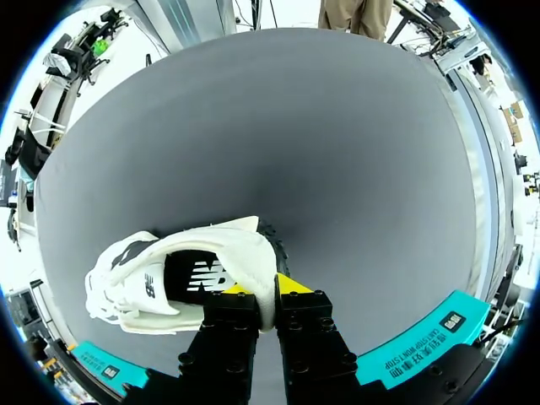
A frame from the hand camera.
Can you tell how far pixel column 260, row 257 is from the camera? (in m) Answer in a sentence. The camera sees pixel column 260, row 257 at a depth of 0.104 m.
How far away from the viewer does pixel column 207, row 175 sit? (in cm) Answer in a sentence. In camera coordinates, pixel column 207, row 175 has a depth of 21.5 cm.
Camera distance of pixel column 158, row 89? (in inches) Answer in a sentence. The depth of pixel column 158, row 89 is 8.5 in.
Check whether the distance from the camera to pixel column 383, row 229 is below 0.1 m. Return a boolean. false
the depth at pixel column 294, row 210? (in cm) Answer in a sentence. From where the picture was taken, pixel column 294, row 210 is about 21.5 cm away.
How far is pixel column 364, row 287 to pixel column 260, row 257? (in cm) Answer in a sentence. The distance from pixel column 364, row 287 to pixel column 260, row 257 is 20.2 cm.
